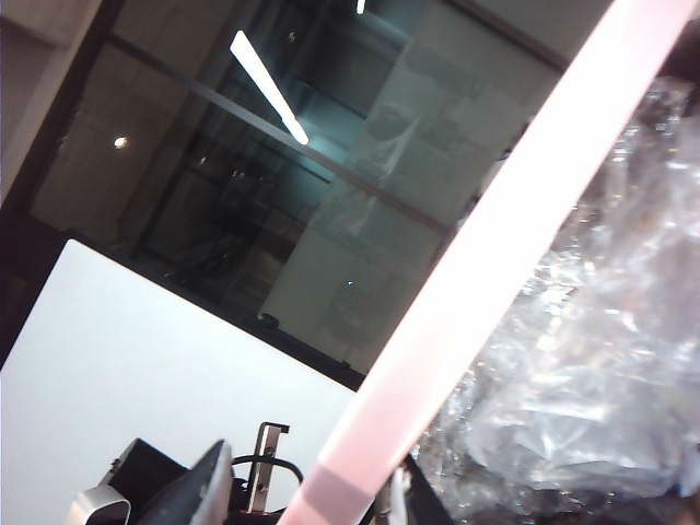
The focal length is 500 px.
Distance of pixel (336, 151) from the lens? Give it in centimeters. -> Approx. 287 centimeters.
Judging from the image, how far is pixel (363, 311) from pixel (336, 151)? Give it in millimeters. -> Approx. 934 millimeters.
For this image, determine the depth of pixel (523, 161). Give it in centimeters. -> Approx. 8 centimeters.
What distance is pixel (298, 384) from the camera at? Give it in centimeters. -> Approx. 108 centimeters.
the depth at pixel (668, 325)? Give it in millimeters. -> Approx. 142 millimeters.
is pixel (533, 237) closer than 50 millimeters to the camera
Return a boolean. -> False
